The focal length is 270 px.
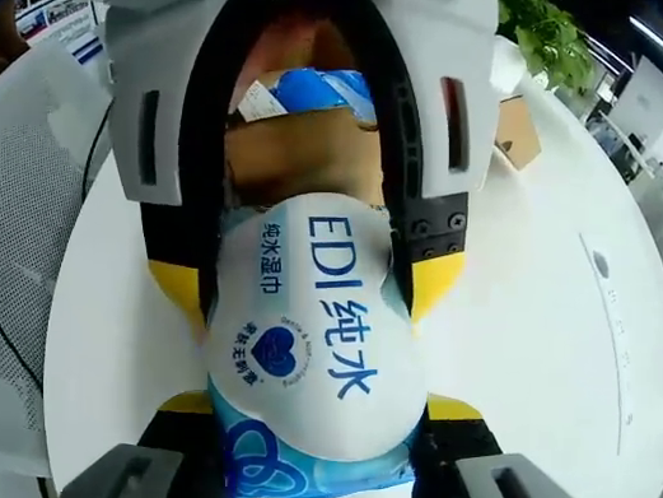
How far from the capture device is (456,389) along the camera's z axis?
5.43 inches

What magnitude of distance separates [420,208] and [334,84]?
0.537ft

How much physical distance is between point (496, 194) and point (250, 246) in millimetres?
246

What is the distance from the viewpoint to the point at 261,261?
0.316 feet

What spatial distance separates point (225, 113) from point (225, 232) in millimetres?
51

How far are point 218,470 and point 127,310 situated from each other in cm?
13.6

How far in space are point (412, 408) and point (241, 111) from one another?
181mm

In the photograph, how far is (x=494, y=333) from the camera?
0.521ft

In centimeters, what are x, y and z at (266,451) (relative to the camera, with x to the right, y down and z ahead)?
(-1.9, 6.0, 6.1)

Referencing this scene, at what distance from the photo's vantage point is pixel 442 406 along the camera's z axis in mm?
80

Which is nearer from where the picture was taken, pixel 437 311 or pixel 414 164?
pixel 414 164

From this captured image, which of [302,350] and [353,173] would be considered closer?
[302,350]

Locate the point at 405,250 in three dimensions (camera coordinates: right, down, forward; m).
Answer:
(0.024, 0.000, 0.085)

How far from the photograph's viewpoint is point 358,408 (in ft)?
0.220

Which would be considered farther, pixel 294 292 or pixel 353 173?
pixel 353 173

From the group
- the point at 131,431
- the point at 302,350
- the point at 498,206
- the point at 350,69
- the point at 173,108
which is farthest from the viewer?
the point at 350,69

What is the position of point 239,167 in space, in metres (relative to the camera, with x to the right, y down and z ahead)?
(-0.044, -0.040, 0.121)

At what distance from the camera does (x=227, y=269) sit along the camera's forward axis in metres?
0.095

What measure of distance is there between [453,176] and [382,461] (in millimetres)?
87

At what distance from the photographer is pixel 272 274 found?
0.094 meters

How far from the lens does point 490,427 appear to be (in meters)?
0.125

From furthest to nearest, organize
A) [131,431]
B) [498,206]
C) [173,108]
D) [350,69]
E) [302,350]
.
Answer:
1. [350,69]
2. [498,206]
3. [131,431]
4. [302,350]
5. [173,108]

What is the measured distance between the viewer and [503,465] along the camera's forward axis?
0.042 meters
